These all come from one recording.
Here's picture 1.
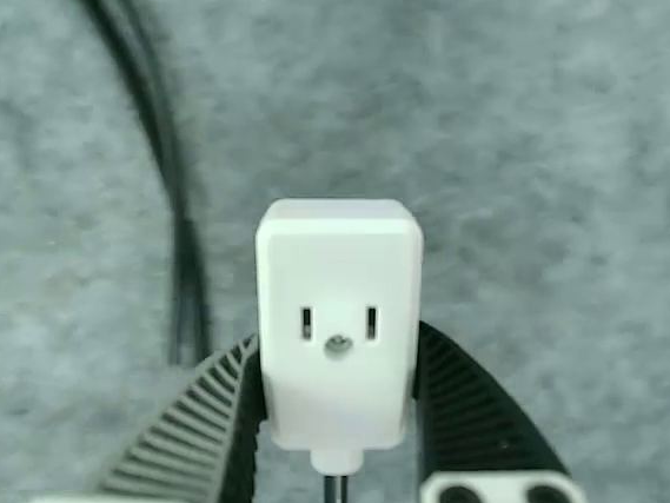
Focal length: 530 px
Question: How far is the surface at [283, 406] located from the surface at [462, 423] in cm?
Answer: 3.7 cm

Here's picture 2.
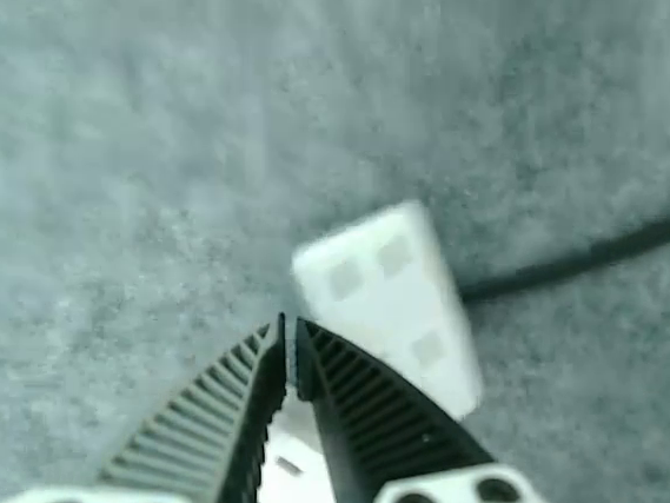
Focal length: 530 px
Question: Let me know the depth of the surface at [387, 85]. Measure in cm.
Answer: 14.1 cm

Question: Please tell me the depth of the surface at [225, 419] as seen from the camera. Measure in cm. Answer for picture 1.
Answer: 9.3 cm

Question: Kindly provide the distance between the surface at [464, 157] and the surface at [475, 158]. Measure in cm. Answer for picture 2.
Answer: 0.3 cm

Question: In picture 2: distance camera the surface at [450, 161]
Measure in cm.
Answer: 14.7 cm

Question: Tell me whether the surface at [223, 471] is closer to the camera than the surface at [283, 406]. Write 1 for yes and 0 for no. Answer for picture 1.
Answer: 1

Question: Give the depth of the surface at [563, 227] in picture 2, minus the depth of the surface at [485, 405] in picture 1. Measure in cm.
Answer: 5.8 cm

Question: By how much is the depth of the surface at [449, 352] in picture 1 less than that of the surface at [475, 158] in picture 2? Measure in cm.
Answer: 3.6 cm

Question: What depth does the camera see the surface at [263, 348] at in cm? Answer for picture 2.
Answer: 11.2 cm

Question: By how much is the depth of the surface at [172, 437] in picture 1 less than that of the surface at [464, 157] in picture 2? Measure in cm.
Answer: 5.8 cm

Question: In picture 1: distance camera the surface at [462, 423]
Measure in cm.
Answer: 9.1 cm

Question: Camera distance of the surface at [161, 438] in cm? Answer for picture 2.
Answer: 9.0 cm

